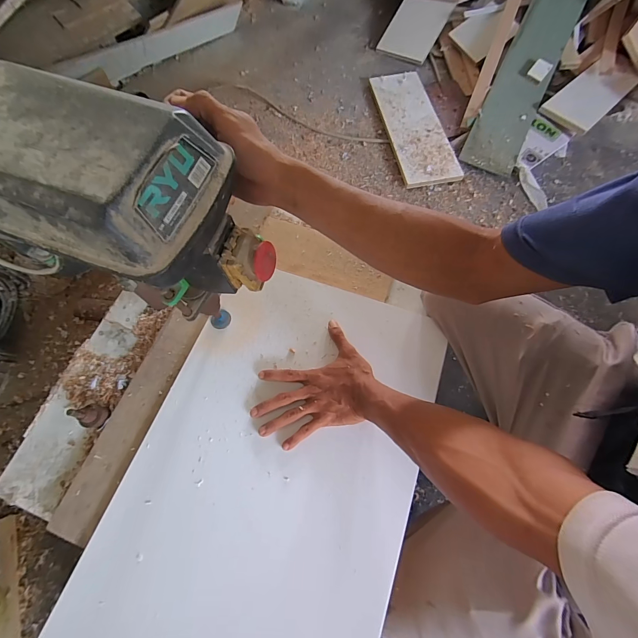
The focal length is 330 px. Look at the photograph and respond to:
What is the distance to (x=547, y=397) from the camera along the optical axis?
455 mm

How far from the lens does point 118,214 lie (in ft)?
0.74

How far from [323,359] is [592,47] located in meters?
1.38

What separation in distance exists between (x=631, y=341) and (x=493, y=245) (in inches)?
10.82

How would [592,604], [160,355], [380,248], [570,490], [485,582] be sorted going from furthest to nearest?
[160,355] → [485,582] → [380,248] → [570,490] → [592,604]

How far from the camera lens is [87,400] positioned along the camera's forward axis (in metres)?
0.54

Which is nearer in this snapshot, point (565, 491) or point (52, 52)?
point (565, 491)

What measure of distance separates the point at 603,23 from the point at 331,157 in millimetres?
997

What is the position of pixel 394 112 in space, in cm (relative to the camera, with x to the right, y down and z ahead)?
(23.8, -65.6, 104.6)

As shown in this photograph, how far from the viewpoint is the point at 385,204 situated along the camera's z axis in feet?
1.17

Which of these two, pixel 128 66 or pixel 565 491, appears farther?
pixel 128 66

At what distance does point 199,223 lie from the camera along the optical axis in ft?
0.88

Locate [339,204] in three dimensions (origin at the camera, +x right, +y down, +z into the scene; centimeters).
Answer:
(2.2, -12.3, 35.5)

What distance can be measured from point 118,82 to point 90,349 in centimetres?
109.4

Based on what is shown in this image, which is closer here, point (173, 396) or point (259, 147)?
point (259, 147)

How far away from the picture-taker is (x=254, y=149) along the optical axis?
0.32 metres

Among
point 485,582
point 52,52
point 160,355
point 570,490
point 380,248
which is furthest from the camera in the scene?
point 52,52

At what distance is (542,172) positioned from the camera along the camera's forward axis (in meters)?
0.97

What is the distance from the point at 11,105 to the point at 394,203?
0.34 metres

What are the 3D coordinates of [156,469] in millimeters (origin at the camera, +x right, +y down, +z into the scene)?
(-238, 219, 475)

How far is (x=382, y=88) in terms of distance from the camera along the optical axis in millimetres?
1098

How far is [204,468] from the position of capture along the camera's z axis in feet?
1.56

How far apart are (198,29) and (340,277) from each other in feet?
3.87
